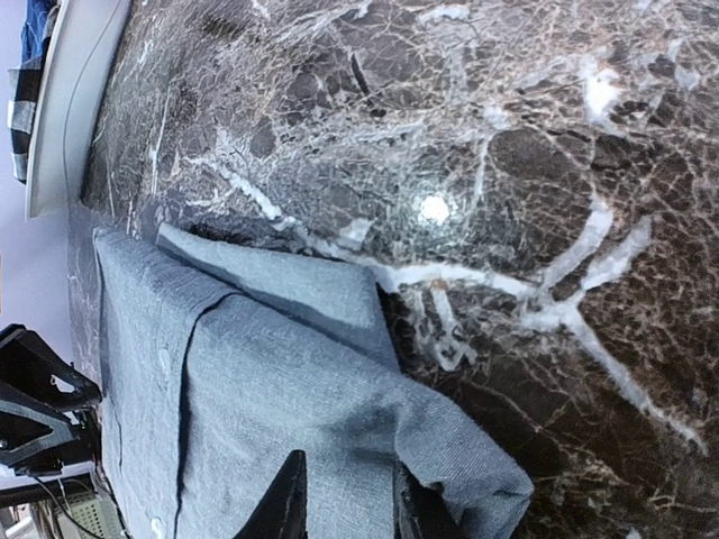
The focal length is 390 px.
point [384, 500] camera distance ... 4 inches
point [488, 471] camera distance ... 3 inches
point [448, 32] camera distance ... 3 inches
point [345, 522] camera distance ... 4 inches
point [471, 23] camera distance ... 3 inches
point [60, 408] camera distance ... 8 inches
